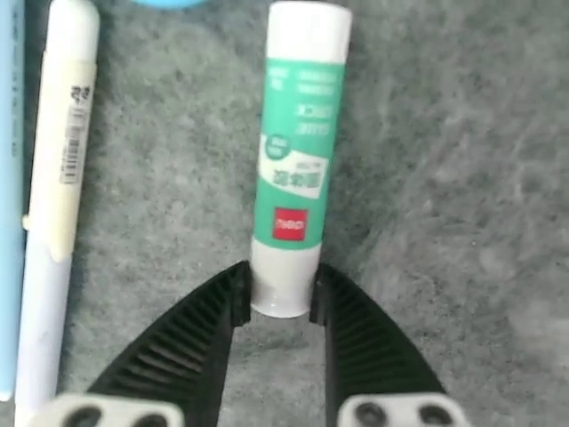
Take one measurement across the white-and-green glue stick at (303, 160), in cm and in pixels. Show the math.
Actual size ≈ 1.9 cm
Edges: (258, 156), (331, 163)
Size in the image = √((331 - 258)² + (163 - 156)²) = 73 px
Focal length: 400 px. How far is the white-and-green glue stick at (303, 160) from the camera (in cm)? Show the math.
Depth = focal length · actual size / size in the image = 400 · 1.9 / 73 = 10.4 cm
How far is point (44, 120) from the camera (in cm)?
10.6
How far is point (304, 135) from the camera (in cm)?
9.8
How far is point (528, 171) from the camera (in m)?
0.118
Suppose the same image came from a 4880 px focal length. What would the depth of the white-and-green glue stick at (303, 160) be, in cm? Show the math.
Depth = focal length · actual size / size in the image = 4880 · 1.9 / 73 = 127.0 cm
